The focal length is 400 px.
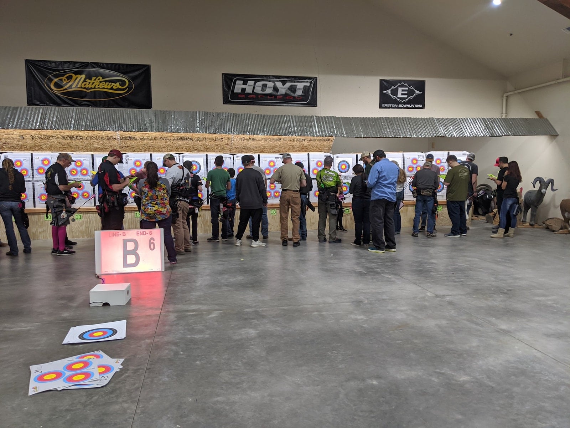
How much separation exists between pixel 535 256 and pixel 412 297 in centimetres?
337

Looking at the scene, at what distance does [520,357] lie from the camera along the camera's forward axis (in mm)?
2699

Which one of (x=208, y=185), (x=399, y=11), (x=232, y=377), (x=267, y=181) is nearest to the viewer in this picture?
(x=232, y=377)

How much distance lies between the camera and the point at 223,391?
2.28m

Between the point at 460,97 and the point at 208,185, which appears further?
the point at 460,97

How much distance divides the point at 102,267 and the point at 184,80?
6.91 meters

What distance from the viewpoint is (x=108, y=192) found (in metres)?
6.15

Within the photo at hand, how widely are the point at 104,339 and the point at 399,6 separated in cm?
1123

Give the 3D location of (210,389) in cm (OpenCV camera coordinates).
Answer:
(-42, 100, 230)

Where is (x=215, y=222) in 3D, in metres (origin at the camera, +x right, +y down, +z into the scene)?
(-1.37, 0.16, 7.96)

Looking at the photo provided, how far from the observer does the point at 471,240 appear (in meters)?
7.82

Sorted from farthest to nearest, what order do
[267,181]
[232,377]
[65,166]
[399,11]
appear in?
[399,11] > [267,181] > [65,166] > [232,377]

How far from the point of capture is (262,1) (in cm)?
1079

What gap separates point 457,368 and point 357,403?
2.63 feet

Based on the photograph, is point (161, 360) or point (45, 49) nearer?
point (161, 360)

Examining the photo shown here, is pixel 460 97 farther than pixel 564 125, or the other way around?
pixel 460 97

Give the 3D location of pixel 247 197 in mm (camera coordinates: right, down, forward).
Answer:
(-624, -278, 6766)

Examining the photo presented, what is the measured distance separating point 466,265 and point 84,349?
15.6 feet

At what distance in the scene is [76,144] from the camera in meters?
8.62

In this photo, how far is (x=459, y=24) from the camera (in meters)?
10.5

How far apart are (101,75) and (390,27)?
26.2ft

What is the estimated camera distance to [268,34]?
429 inches

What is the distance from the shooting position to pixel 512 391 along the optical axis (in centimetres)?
227
